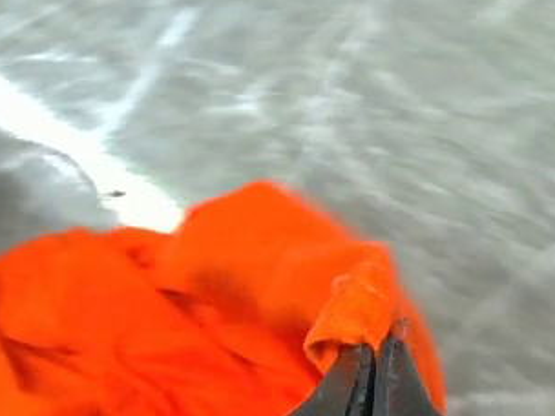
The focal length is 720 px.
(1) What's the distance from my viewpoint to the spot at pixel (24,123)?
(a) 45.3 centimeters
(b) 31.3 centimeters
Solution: (a) 45.3 centimeters
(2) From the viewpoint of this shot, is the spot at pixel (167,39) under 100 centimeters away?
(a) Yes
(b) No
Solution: (a) Yes
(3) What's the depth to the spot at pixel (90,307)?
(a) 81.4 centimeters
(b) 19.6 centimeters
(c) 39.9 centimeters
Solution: (c) 39.9 centimeters
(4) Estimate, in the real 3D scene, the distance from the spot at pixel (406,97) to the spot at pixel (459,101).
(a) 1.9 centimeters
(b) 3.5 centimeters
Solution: (b) 3.5 centimeters
